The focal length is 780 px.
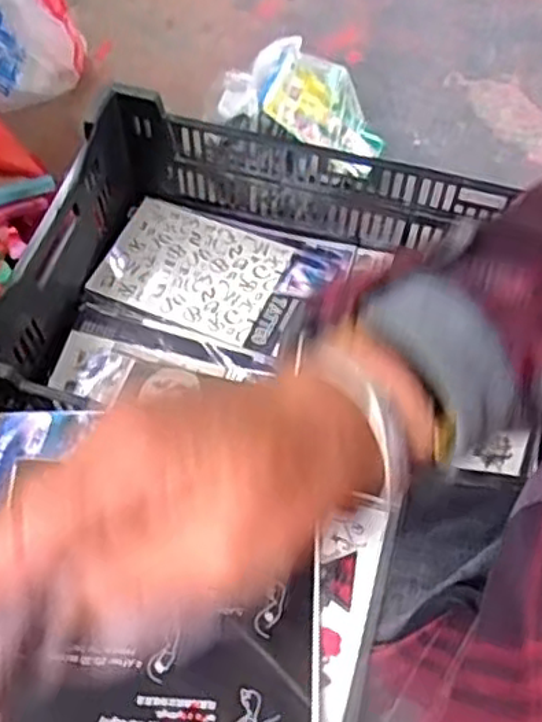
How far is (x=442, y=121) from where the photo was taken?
1.17 metres

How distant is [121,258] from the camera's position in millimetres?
998

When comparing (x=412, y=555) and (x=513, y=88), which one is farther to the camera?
(x=513, y=88)

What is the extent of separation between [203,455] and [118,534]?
3.2 centimetres

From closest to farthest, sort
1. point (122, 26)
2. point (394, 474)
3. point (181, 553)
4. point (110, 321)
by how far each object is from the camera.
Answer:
point (181, 553) → point (394, 474) → point (110, 321) → point (122, 26)

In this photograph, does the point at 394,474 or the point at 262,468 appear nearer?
the point at 262,468

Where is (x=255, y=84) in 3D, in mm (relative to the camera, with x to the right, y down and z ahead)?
(-21, -351, 1020)

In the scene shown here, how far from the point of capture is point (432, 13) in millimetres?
1297

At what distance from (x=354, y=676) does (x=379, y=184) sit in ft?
2.25

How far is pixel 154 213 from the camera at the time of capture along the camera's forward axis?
104.1cm

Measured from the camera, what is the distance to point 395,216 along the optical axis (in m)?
0.96

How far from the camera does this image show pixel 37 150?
122.3 centimetres

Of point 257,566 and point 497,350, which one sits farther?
point 497,350

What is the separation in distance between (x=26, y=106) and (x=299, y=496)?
43.96 inches

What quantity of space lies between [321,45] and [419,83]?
0.592 feet

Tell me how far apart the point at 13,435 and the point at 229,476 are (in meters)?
0.24

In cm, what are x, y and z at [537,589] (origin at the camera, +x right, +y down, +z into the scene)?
(8.7, 7.5, 25.3)

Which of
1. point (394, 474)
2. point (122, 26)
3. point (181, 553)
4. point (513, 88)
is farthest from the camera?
point (122, 26)

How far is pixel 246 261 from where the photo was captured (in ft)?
3.25

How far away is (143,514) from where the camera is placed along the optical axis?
208 millimetres

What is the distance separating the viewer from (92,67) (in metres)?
1.25

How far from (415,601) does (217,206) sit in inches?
29.54

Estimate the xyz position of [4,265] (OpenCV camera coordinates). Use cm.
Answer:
(-30.8, -10.9, 88.8)
